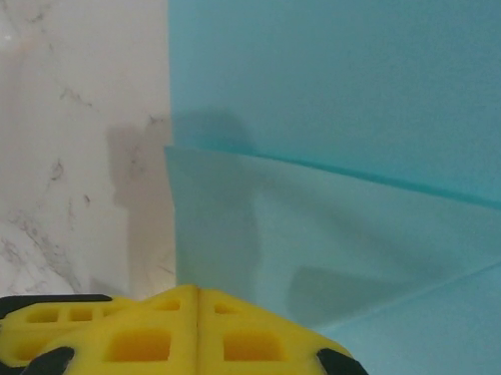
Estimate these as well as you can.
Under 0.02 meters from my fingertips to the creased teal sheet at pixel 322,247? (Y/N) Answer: N.
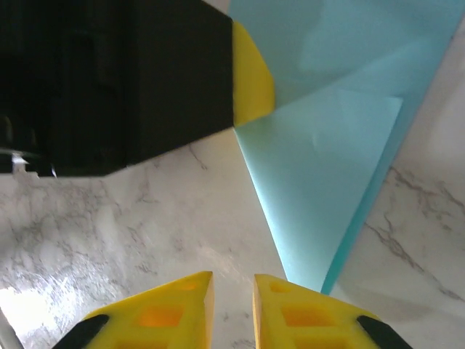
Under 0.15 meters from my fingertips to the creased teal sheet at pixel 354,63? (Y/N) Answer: Y.
